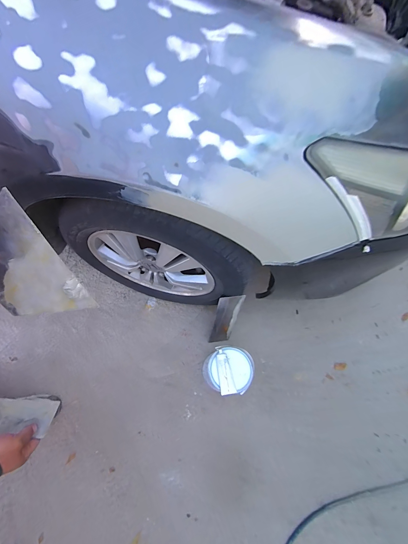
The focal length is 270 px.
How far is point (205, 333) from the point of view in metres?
1.15

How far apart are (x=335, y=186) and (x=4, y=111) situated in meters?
0.57

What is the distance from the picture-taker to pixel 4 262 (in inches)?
11.86

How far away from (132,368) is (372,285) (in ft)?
3.74

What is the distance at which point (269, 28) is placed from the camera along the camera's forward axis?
0.42m

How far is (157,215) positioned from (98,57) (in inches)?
12.95

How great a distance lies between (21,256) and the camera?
30.2 cm

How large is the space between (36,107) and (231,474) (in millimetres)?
1216

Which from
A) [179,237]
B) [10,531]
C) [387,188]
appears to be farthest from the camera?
[10,531]

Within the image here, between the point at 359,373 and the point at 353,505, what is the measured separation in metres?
0.47

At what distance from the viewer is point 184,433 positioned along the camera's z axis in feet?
3.27

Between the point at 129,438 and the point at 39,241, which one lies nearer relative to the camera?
the point at 39,241

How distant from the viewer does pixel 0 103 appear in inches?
16.35

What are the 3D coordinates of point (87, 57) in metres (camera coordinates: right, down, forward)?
(-0.173, -0.311, 0.389)

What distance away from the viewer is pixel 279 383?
1129 mm

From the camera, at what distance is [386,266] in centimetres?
83.1

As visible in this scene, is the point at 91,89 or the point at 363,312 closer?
the point at 91,89

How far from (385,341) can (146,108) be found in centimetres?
132.0

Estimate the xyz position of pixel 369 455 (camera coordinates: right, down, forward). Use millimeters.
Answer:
(625, 712, 1081)

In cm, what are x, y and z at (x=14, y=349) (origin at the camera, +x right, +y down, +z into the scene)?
(-78.0, 32.1, 100.1)

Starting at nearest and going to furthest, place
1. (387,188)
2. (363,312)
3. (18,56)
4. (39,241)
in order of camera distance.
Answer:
1. (39,241)
2. (18,56)
3. (387,188)
4. (363,312)

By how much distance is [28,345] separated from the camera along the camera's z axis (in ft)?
3.33
